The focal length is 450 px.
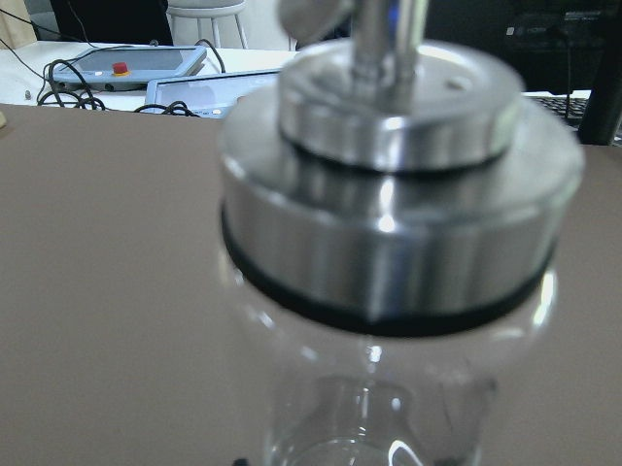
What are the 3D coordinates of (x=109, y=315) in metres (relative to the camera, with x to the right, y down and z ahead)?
(-0.134, 0.055, 0.297)

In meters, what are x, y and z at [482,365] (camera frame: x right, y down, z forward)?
(0.100, 0.079, 0.265)

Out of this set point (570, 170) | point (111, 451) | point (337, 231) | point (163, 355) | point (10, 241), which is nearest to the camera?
point (111, 451)

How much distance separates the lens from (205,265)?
336 millimetres

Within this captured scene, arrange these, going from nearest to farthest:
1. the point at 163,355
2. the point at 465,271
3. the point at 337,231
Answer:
1. the point at 163,355
2. the point at 337,231
3. the point at 465,271

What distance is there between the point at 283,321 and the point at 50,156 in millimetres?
347

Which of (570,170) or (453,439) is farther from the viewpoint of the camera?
(570,170)

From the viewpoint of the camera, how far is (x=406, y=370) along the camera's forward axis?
263 mm

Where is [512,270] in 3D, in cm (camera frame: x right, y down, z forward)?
(15.1, 2.9, 33.9)

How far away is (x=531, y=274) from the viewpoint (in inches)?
13.36

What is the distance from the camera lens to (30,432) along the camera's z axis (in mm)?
231

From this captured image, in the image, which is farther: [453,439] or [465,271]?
[465,271]

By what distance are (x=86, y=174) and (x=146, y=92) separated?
0.534 meters

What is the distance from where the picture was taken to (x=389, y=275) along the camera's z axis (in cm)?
31.2

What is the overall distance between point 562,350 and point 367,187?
0.548 feet

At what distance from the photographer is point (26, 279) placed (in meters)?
0.325

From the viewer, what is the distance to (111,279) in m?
0.324

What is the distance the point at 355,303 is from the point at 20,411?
8.07 inches

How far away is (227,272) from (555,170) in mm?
335

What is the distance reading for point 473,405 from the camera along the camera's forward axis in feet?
0.800

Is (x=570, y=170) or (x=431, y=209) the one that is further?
(x=570, y=170)

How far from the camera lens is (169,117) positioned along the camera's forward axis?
558 millimetres

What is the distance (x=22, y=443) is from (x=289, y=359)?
14.3cm
